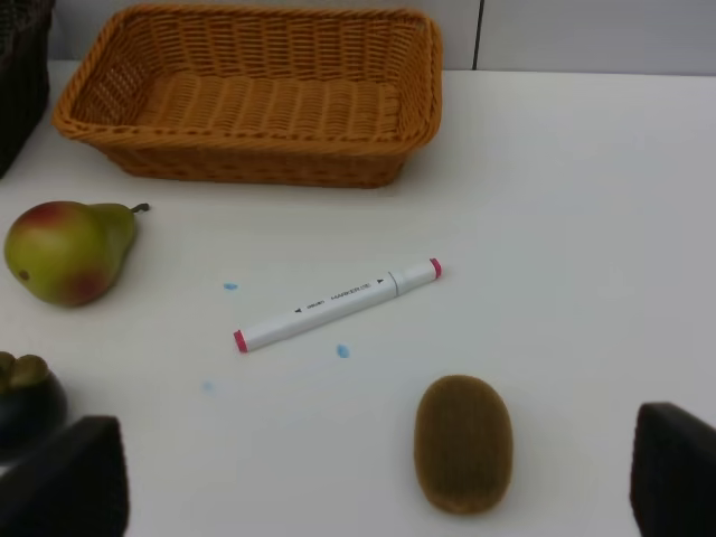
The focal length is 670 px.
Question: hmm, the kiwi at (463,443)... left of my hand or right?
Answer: Pretty sure it's right.

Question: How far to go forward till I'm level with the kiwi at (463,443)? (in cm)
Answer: 19.7 cm ahead.

